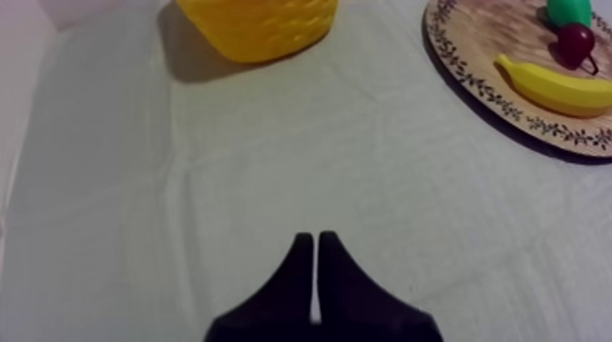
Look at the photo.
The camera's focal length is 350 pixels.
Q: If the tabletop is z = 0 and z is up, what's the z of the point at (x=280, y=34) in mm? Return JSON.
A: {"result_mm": 40}
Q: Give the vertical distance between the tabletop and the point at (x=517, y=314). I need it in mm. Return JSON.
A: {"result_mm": 0}
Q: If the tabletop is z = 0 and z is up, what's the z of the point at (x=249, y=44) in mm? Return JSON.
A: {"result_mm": 39}
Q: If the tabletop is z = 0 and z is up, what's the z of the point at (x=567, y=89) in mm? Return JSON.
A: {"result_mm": 36}
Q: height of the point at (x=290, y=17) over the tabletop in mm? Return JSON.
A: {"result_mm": 57}
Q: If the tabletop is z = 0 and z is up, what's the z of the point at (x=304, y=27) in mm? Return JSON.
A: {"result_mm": 36}
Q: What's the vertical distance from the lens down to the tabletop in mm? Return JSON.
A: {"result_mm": 260}
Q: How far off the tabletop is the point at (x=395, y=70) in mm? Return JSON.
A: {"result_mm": 0}
